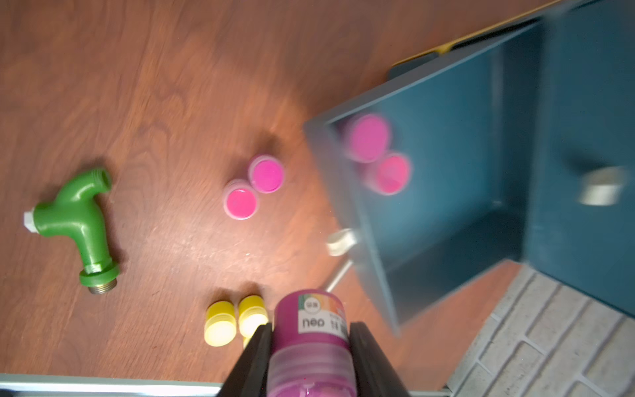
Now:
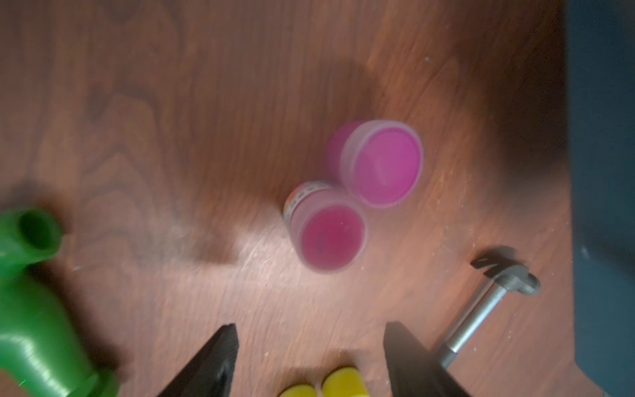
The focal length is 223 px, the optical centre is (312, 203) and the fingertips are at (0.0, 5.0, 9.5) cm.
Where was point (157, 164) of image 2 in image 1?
[164, 158]
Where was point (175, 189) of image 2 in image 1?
[169, 172]
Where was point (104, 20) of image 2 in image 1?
[153, 99]
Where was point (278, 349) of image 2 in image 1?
[213, 272]
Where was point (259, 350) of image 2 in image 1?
[201, 270]
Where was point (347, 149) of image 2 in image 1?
[251, 166]
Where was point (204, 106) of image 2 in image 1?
[190, 137]
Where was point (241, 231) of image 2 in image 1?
[200, 197]
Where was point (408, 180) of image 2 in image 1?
[276, 183]
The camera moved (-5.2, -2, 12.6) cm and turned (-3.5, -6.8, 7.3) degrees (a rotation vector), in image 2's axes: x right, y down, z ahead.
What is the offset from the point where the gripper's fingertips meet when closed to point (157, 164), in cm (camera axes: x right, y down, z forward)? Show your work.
In image 1: (164, 158)
Lens distortion: small
Without the rotation = (164, 158) rotated by (3.5, 6.8, -7.3) degrees = (193, 164)
Disparity in x = 193 - 157 = 36 px
Pixels from centre = 193 - 312 = -119 px
Depth = (focal length * move right - pixels from centre * move ahead) / disparity = (223 * (-5.2) - (-119) * 12.6) / 36 = (-1159.6 - (-1499.4)) / 36 = 339.8 / 36 = 9.4 cm
Right of the camera = (x - centre x) * depth / focal length = (157 - 312) * 9.4 / 223 = -6.5 cm
Down from the camera = (y - centre y) * depth / focal length = (164 - 203) * 9.4 / 223 = -1.6 cm
From the fingertips = (right, down, depth) - fingertips = (-6.5, -1.6, 9.4) - (0.0, 5.0, 9.5) = (-6.5, -6.6, -0.1) cm
Would closing now pinch that exact spot? no
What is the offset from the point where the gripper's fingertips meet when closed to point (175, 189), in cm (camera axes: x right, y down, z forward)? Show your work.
In image 1: (169, 172)
Lens distortion: small
Without the rotation = (169, 172) rotated by (3.5, 6.8, -7.3) degrees = (200, 176)
Disparity in x = 200 - 175 = 25 px
Pixels from centre = 200 - 312 = -112 px
Depth = (focal length * move right - pixels from centre * move ahead) / disparity = (223 * (-5.2) - (-112) * 12.6) / 25 = (-1159.6 - (-1411.2)) / 25 = 251.6 / 25 = 10.1 cm
Right of the camera = (x - centre x) * depth / focal length = (175 - 312) * 10.1 / 223 = -6.2 cm
Down from the camera = (y - centre y) * depth / focal length = (189 - 203) * 10.1 / 223 = -0.6 cm
From the fingertips = (right, down, depth) - fingertips = (-6.2, -0.6, 10.1) - (0.0, 5.0, 9.5) = (-6.2, -5.6, 0.6) cm
Would closing now pinch that exact spot? no
